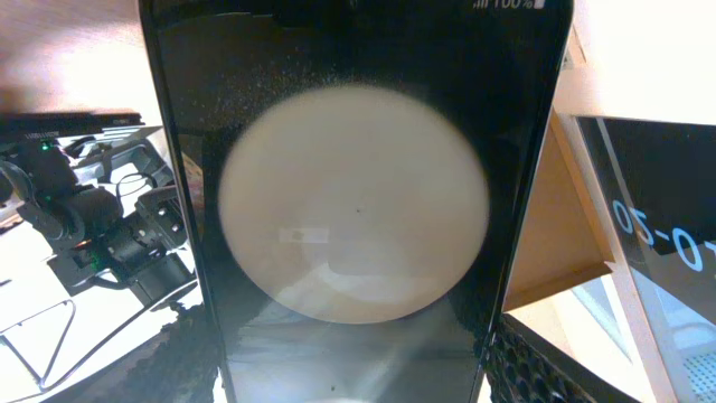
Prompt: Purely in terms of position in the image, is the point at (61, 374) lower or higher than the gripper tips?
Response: lower

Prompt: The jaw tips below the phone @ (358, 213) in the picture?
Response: yes

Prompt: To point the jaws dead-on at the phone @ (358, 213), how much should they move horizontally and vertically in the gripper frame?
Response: right by 1 millimetre / up by 37 millimetres

